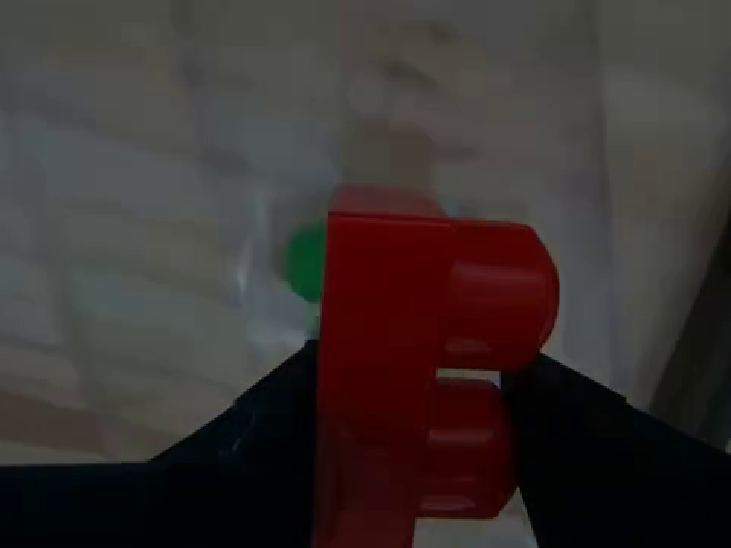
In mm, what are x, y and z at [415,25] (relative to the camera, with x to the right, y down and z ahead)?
(18, -89, 178)

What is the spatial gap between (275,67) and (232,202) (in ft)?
0.173

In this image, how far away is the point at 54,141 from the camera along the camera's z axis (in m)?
0.192

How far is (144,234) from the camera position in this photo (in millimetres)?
198

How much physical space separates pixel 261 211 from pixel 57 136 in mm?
84

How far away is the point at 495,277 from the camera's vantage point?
0.245ft

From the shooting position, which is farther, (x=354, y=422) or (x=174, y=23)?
(x=174, y=23)

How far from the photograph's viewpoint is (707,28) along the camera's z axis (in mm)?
174

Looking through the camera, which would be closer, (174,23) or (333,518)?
(333,518)

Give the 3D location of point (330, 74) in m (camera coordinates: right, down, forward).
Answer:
(-0.013, -0.073, 0.183)

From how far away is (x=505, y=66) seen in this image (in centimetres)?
18.0

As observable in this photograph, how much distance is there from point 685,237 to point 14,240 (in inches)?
10.48

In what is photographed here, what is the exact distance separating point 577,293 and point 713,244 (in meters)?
0.054

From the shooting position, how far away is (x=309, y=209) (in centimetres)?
19.3

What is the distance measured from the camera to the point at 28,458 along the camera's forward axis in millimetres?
222

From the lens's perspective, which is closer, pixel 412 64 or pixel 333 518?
pixel 333 518

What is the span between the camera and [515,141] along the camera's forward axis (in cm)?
18.5

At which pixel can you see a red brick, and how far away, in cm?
(429, 357), 7.5 cm
